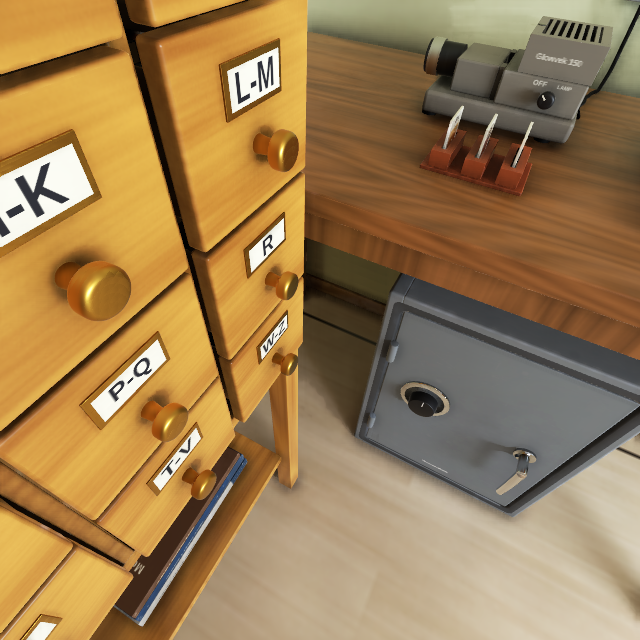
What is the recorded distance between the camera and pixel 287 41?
25.5 cm

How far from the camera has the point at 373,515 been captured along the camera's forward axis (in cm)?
92.9

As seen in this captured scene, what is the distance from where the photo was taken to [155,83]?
0.622 ft

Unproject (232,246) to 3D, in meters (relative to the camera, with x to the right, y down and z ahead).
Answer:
(-0.064, -0.054, 0.289)

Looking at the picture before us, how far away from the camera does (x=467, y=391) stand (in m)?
0.713

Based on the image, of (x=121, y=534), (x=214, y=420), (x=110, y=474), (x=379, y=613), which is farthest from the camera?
(x=379, y=613)

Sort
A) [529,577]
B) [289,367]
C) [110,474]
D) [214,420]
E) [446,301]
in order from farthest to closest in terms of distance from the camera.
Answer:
1. [529,577]
2. [446,301]
3. [289,367]
4. [214,420]
5. [110,474]

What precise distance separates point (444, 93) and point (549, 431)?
0.569 metres

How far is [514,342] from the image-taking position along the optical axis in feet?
1.925

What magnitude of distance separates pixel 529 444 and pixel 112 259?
0.769 m

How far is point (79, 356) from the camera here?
0.202m

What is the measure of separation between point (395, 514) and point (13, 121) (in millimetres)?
996

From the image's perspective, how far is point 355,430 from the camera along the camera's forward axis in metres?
1.025

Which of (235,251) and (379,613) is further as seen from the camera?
(379,613)

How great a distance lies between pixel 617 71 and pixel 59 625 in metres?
1.017

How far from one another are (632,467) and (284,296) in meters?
1.161

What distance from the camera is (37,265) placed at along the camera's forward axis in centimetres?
16.4

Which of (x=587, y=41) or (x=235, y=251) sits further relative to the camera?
(x=587, y=41)

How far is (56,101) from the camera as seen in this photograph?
0.480 feet

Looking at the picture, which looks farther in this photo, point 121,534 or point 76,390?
point 121,534

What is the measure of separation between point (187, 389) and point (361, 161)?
34.1 centimetres

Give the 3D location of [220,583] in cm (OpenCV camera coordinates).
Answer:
(-20.9, 55.3, 82.9)

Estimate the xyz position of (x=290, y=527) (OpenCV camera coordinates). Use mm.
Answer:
(-68, 475, 905)
